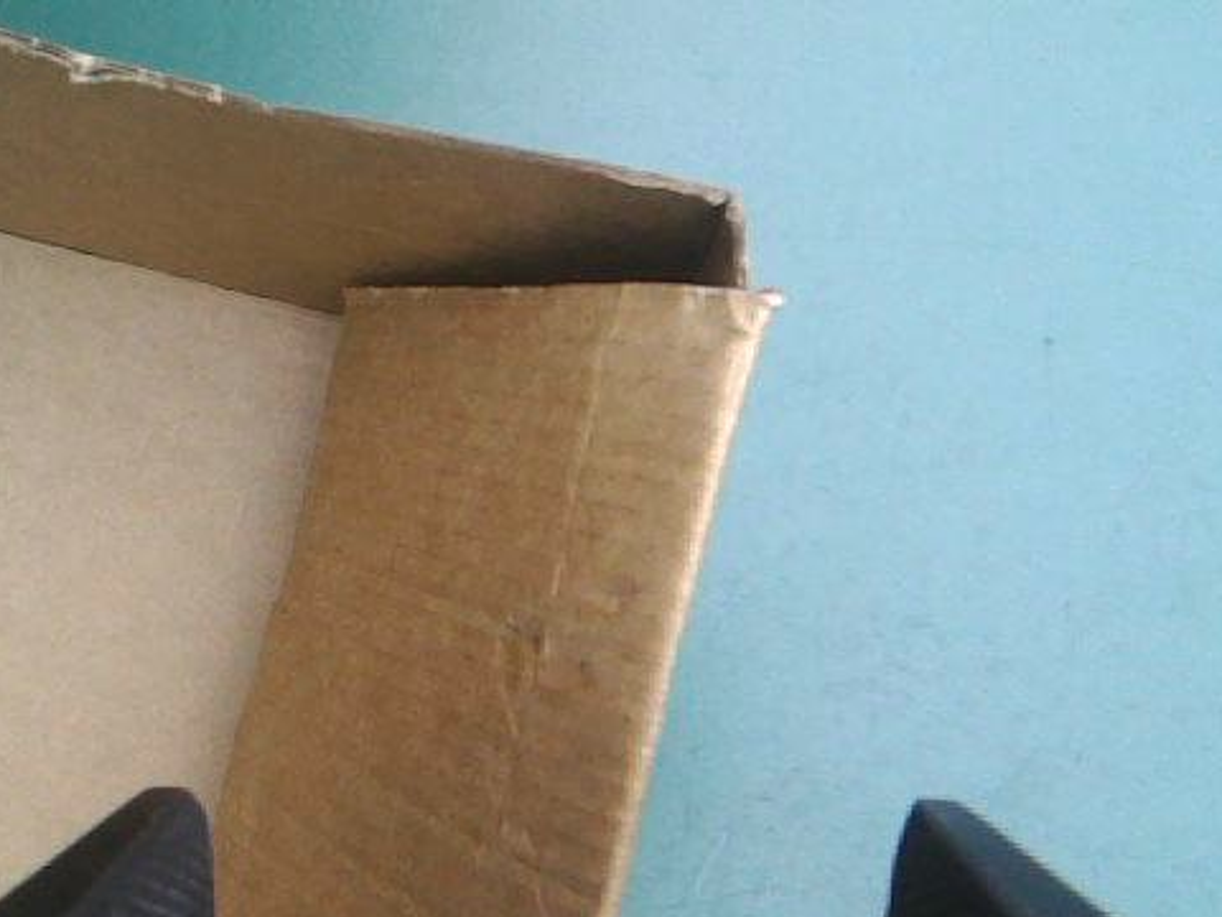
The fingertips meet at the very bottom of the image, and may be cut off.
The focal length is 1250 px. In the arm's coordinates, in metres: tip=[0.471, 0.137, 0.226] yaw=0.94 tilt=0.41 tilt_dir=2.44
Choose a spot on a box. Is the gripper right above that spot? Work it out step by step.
Box: at (230, 447)
Where the gripper would land: (539, 829)
Gap right in the image ~ -0.060 m
Gap up in the image ~ 0.058 m
Image right, in the arm's axes = (cos(yaw), sin(yaw)) = (cos(0.94), sin(0.94)) = (0.590, 0.808)
Image up, in the arm's axes = (-sin(yaw), cos(yaw)) = (-0.808, 0.590)
Move = gap right * image right + gap up * image up = -0.060 * (0.590, 0.808) + 0.058 * (-0.808, 0.590) = (-0.082, -0.014) m
Target = tip + move = (0.471, 0.137) + (-0.082, -0.014) = (0.389, 0.123) m
Distance to move = sqrt((-0.082)**2 + (-0.014)**2) = 0.083 m
Lined up (within 0.02 m)? 0.083 >= 0.02, so no
